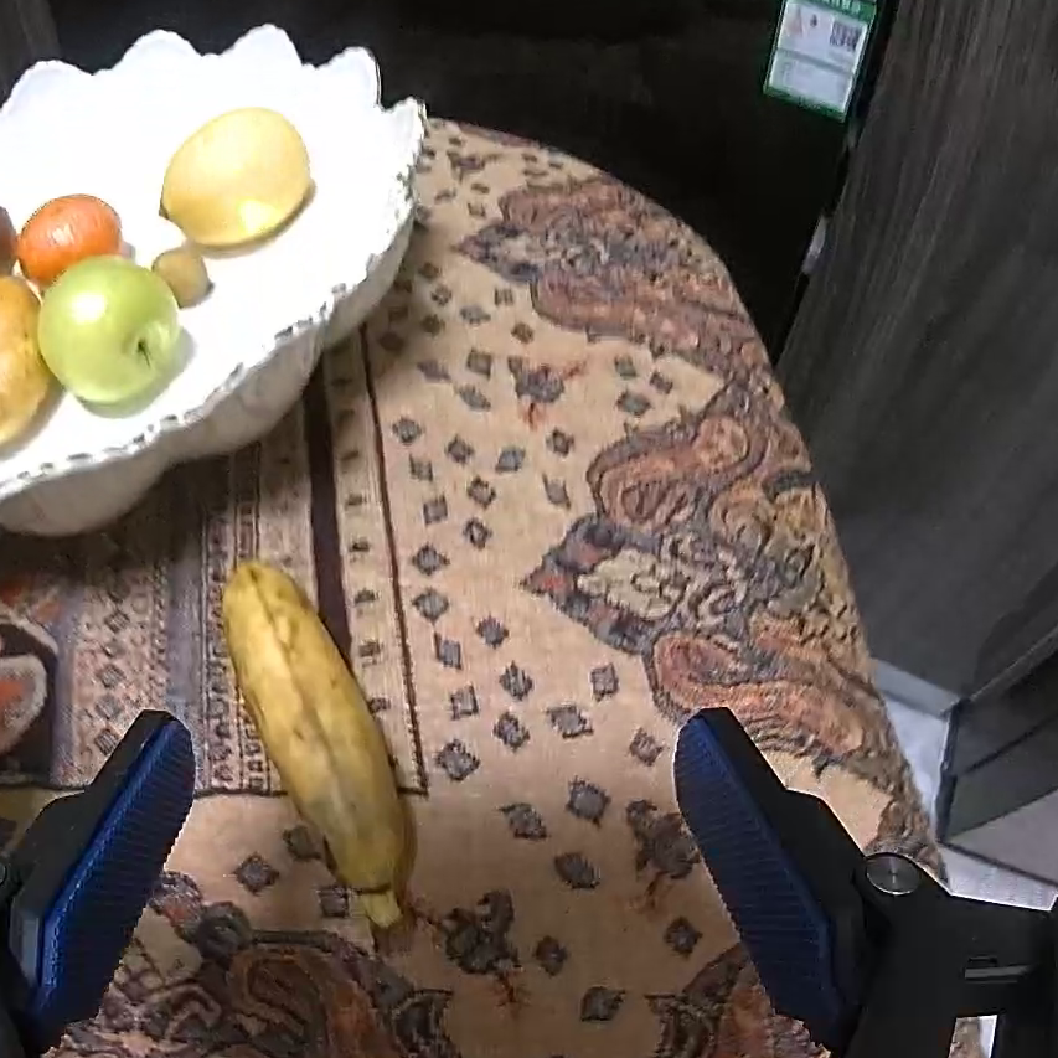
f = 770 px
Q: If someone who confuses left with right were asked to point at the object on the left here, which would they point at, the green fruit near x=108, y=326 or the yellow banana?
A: the yellow banana
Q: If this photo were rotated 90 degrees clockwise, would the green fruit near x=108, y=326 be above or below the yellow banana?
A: above
